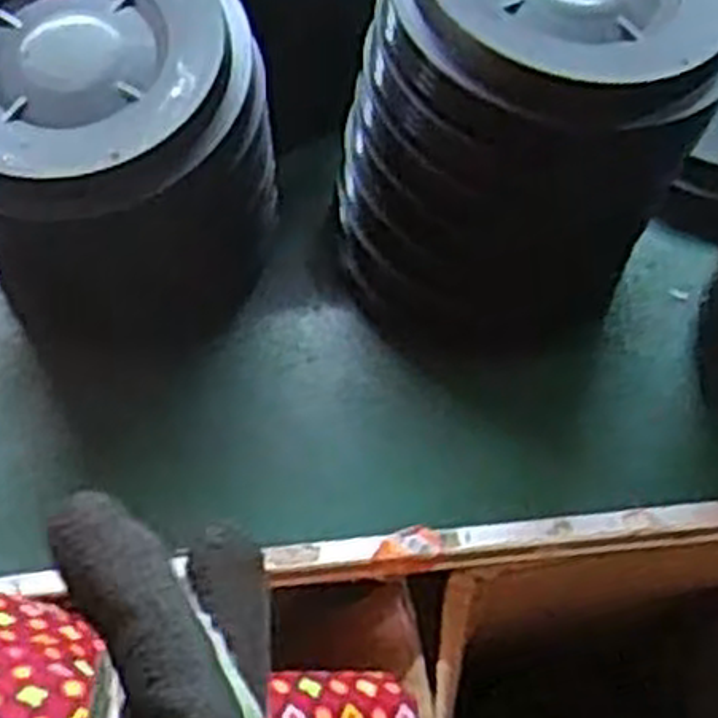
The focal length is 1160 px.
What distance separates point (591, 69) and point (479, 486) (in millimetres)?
165

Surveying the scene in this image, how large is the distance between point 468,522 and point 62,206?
190 mm

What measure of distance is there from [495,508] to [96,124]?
0.666ft

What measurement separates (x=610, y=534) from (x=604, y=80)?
172mm

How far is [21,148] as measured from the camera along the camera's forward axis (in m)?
0.382

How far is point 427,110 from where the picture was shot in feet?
1.341

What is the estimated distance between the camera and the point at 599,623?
0.549 metres

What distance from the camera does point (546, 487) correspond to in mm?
447

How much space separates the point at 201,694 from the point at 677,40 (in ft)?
0.857

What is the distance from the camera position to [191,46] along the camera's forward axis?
39.3cm

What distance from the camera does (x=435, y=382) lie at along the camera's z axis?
0.472m

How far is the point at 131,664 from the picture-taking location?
0.727 ft

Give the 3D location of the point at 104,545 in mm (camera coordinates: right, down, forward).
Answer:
(-50, 37, 229)

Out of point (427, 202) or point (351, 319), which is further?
point (351, 319)

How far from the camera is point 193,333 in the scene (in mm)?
480

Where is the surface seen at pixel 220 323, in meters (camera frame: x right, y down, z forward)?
(-0.057, -0.015, 0.480)

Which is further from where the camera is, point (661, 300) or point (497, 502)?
point (661, 300)

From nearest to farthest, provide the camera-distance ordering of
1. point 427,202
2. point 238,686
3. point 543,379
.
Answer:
point 238,686 → point 427,202 → point 543,379

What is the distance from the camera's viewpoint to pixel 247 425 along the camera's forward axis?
0.463 meters

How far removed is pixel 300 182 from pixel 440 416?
136 mm

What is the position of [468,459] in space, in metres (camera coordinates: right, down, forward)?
(0.043, 0.039, 0.455)

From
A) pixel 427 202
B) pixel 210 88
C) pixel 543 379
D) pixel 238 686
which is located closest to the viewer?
pixel 238 686

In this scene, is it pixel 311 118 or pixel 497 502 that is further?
pixel 311 118
